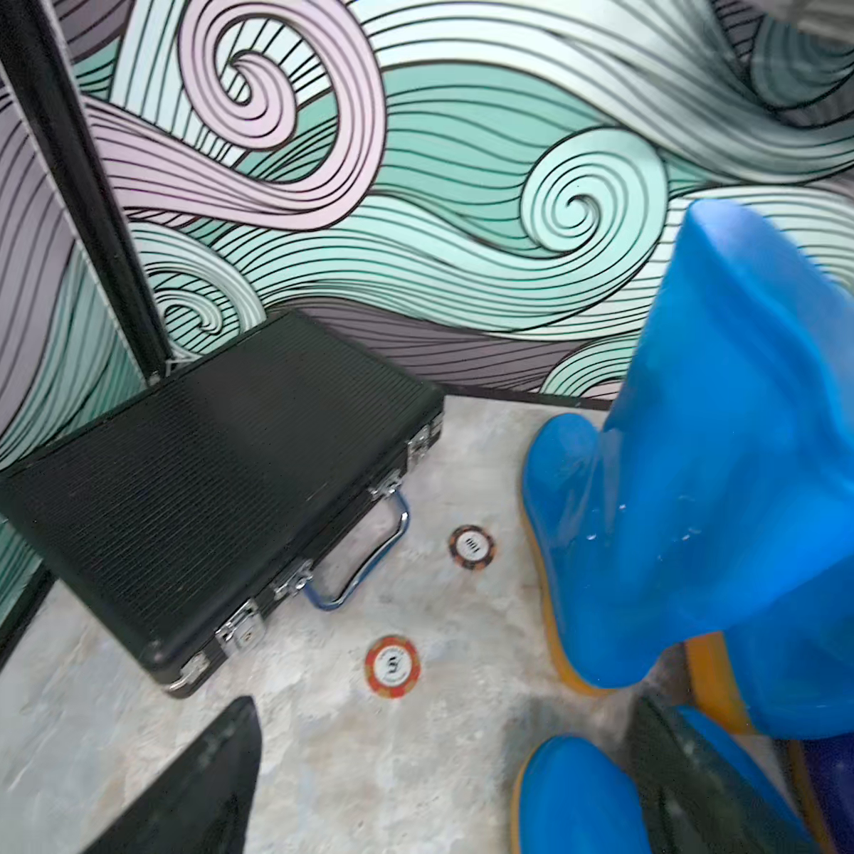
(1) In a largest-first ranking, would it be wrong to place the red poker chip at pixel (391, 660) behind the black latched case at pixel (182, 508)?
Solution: No
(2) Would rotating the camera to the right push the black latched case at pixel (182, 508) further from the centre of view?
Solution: Yes
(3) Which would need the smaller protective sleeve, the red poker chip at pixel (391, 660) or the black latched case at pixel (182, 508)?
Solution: The red poker chip
